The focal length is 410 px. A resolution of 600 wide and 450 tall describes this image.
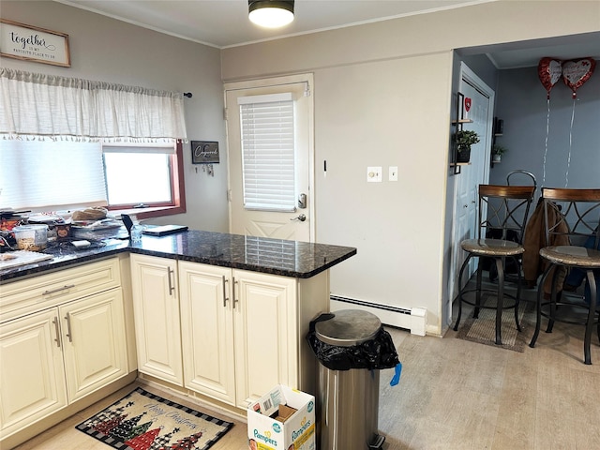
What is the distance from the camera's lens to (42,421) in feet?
7.29

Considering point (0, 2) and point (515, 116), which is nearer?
point (0, 2)

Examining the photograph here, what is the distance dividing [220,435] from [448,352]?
5.90 ft

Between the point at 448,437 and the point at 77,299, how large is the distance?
7.12 ft

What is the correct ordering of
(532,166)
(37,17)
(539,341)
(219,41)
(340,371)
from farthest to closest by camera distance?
1. (532,166)
2. (219,41)
3. (539,341)
4. (37,17)
5. (340,371)

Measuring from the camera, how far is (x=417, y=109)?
3227mm

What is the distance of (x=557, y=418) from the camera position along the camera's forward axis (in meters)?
2.32

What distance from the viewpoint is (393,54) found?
3.24 metres

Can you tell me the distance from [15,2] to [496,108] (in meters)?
5.12

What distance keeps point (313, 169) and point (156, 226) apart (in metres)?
1.47

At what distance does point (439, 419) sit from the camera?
2.33 metres

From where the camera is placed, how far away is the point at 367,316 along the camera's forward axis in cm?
209

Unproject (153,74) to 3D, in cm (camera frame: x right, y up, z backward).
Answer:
(-123, 126, -343)

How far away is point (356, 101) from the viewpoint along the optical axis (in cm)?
348

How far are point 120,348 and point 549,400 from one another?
105 inches

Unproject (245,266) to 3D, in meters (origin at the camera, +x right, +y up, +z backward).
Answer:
(-0.28, -0.21, -2.06)

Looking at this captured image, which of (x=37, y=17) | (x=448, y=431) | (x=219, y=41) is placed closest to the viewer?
(x=448, y=431)

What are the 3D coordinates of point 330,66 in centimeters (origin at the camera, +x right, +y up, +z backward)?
(26, 138, -354)

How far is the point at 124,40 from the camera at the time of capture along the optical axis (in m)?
3.19

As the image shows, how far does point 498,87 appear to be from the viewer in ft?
17.3

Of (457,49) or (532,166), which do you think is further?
(532,166)

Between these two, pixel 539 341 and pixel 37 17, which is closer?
pixel 37 17

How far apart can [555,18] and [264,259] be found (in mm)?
2487
